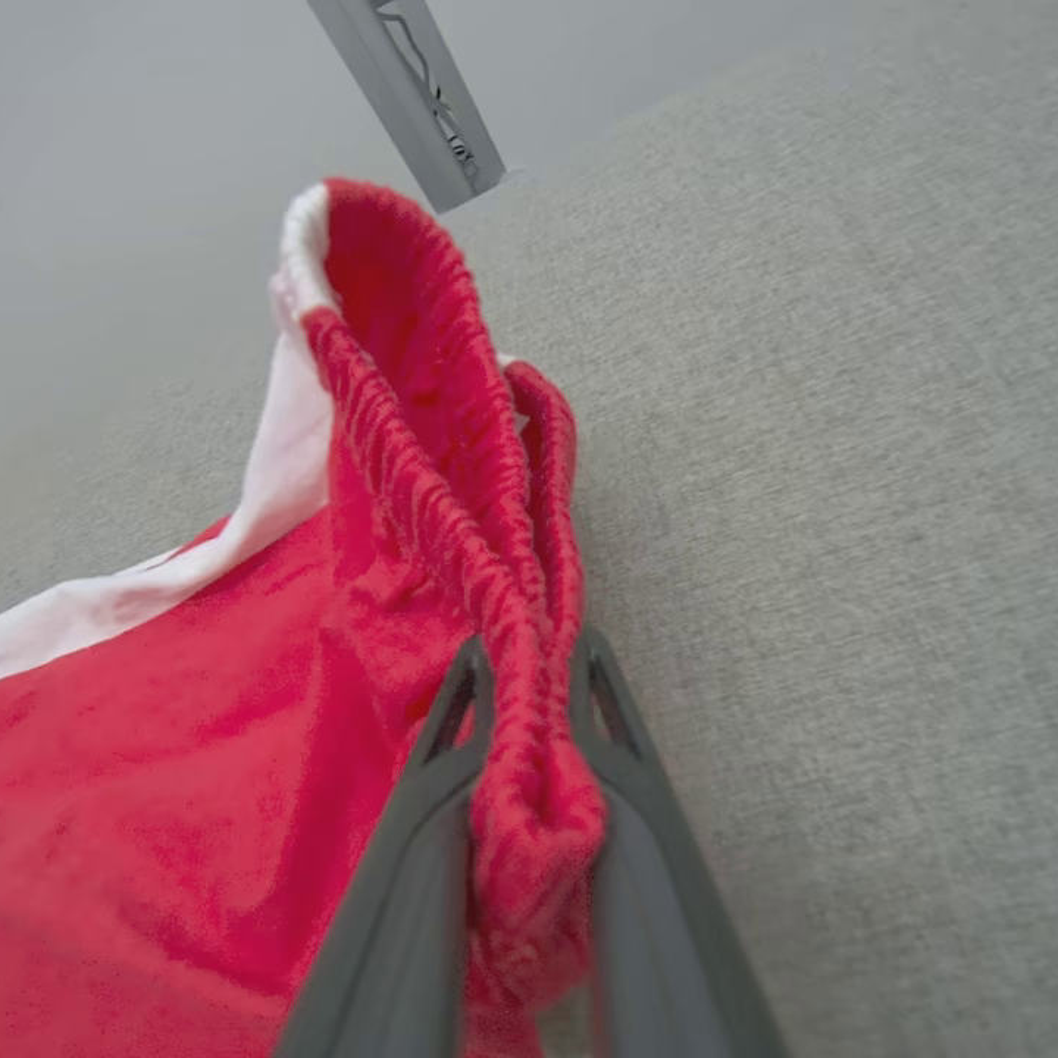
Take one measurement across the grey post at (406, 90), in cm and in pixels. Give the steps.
Actual size ~ 6.5 cm
Opposite edges: (375, 109), (453, 62)
Size in the image = sqrt((453 - 375)**2 + (109 - 62)**2) = 91 px
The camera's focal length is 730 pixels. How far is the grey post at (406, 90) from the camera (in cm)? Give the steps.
Distance from the camera = focal length * actual size / size in the image = 730 * 6.5 / 91 = 52.1 cm
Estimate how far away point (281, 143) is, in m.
0.537
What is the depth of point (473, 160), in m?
0.569
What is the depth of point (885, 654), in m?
0.126
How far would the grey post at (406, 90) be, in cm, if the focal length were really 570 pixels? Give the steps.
Distance from the camera = focal length * actual size / size in the image = 570 * 6.5 / 91 = 40.7 cm
